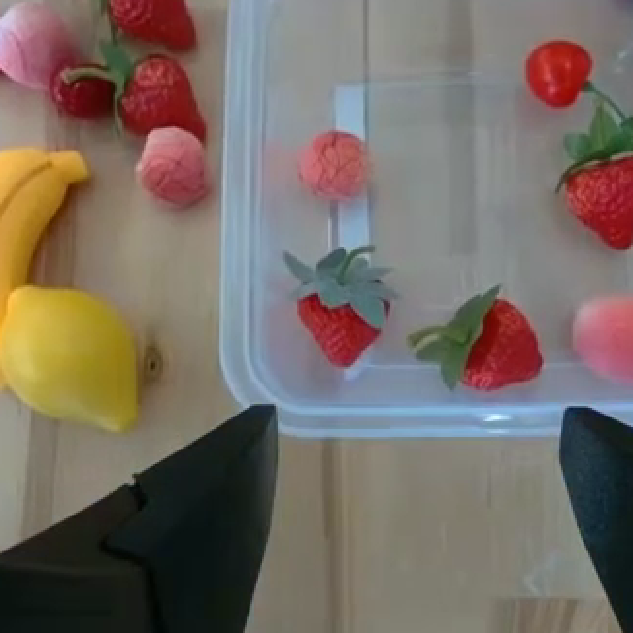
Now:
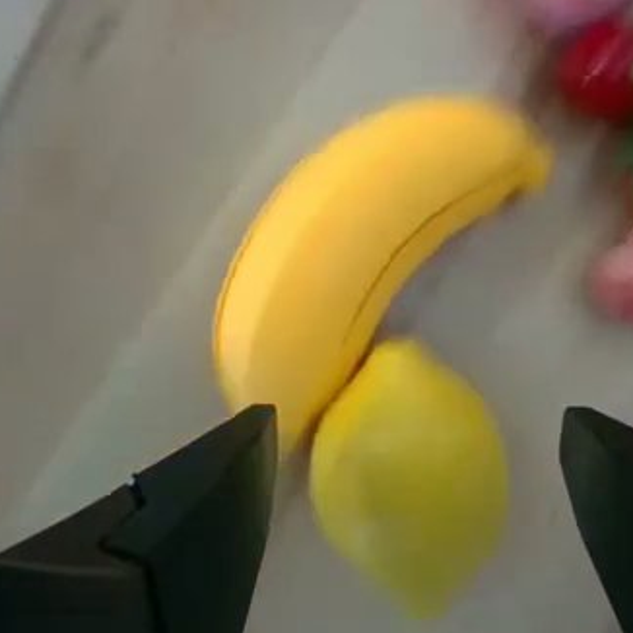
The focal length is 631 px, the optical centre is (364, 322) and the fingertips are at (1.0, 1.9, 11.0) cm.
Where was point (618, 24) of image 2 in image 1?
[68, 64]
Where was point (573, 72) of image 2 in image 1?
[59, 103]
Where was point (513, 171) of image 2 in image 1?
[43, 170]
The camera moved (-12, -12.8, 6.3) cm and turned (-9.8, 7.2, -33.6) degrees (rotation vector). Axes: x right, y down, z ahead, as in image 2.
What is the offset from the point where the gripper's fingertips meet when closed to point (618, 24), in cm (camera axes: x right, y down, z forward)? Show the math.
Same point in image 1: (68, 64)
Lens distortion: small
Without the rotation = (68, 64) rotated by (9.8, -7.2, 33.6) degrees = (195, -260)
Parallax in x = 195 - 618 = -423 px
Pixels from centre = 195 - 364 = -169 px
Depth = (focal length · move right - pixels from centre · move ahead) / parallax = (631 · (-12) - (-169) · 6.3) / (-423) = (-7572 - (-1064.7)) / (-423) = -6507.3 / (-423) = 15.4 cm
Right of the camera ≈ 6.3 cm
Down from the camera ≈ -7.4 cm
From the fingertips = (right, down, depth) - fingertips = (6.3, -7.4, 15.4) - (1.0, 1.9, 11.0) = (5.3, -9.3, 4.4) cm
Between the fingers? no
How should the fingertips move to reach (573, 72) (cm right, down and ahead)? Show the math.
Same point in image 1: (59, 103)
Lens distortion: small
Without the rotation = (59, 103) rotated by (9.8, -7.2, 33.6) degrees = (162, -225)
Parallax in x = 162 - 573 = -411 px
Pixels from centre = 162 - 364 = -202 px
Depth = (focal length · move right - pixels from centre · move ahead) / parallax = (631 · (-12) - (-202) · 6.3) / (-411) = (-7572 - (-1272.6)) / (-411) = -6299.4 / (-411) = 15.3 cm
Right of the camera = (x - centre x) · depth / focal length = (573 - 364) · 15.3 / 631 = 5.1 cm
Down from the camera = (y - centre y) · depth / focal length = (72 - 322) · 15.3 / 631 = -6.1 cm
From the fingertips = (right, down, depth) - fingertips = (5.1, -6.1, 15.3) - (1.0, 1.9, 11.0) = (4.1, -8.0, 4.3) cm
Between the fingers? no
